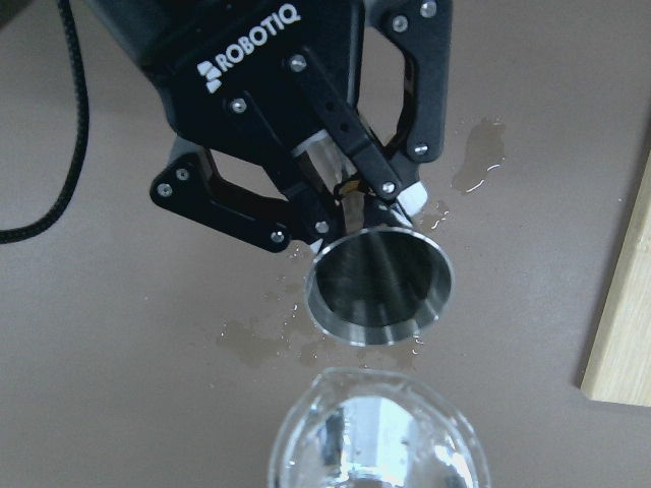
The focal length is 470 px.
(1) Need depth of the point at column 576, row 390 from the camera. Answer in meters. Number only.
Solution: 0.424
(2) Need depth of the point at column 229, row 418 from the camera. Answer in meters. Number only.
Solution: 0.427
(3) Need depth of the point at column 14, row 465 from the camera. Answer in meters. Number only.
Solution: 0.436
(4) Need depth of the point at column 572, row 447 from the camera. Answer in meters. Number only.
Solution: 0.439
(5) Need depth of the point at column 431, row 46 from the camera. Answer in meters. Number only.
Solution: 0.167
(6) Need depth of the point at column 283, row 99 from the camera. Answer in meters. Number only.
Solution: 0.175
